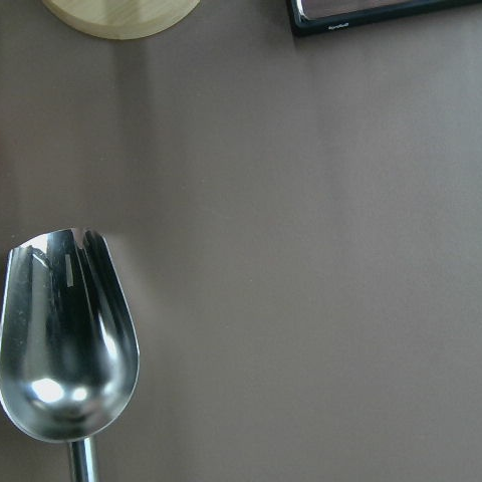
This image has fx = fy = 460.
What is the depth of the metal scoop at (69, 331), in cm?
31.7
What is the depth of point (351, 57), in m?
0.362
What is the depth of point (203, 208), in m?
0.357
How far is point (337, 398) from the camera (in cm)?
35.6
